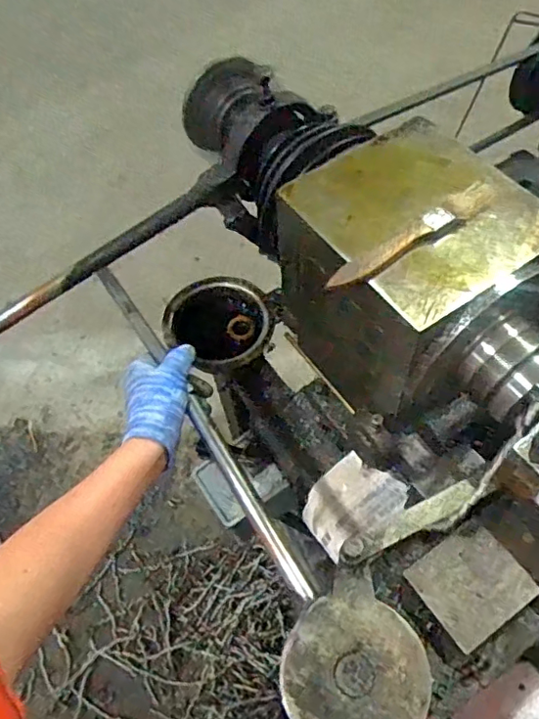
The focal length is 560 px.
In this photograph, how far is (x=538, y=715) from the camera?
47.9 centimetres

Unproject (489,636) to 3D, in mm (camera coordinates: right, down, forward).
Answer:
(157, 197, 401)

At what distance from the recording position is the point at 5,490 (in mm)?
1421

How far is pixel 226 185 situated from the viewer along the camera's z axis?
0.587m

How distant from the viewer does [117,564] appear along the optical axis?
1.287 meters

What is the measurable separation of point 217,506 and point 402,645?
33.8 cm

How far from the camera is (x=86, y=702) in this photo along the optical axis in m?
1.165

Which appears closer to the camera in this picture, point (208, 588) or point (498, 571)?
point (498, 571)

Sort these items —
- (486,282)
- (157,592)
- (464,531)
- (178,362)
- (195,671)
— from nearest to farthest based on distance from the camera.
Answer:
(486,282) → (464,531) → (178,362) → (195,671) → (157,592)

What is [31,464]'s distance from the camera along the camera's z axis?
144.5 centimetres

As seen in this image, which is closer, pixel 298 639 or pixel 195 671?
pixel 298 639

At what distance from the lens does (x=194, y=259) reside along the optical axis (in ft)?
6.122

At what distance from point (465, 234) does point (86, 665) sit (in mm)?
1214

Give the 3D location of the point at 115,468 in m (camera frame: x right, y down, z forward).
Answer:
(-0.127, 0.090, 0.469)

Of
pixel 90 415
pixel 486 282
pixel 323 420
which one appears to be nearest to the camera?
pixel 486 282

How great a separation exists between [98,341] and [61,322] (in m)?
0.169

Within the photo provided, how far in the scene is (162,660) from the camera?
116.6 centimetres

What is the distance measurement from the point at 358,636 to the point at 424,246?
28.3 centimetres

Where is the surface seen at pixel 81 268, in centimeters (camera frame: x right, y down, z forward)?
(-17.7, -8.6, 53.5)

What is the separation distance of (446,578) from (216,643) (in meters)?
0.855

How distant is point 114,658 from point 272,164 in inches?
43.96

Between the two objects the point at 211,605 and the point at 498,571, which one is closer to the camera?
the point at 498,571

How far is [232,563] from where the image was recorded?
4.066ft
